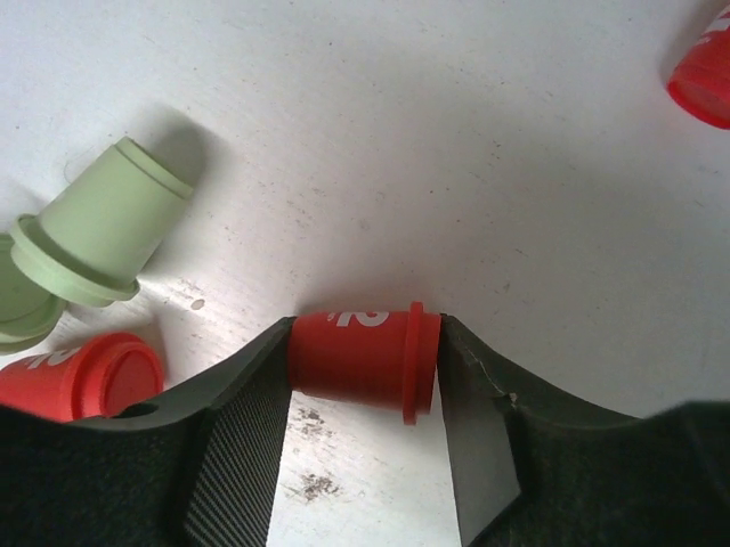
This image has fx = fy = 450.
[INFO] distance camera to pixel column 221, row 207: 0.144 m
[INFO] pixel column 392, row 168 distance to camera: 0.141 m
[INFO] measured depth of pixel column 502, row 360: 0.103 m
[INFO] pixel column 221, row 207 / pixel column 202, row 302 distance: 0.032 m
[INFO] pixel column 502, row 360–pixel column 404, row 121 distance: 0.079 m
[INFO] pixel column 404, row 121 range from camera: 0.138 m
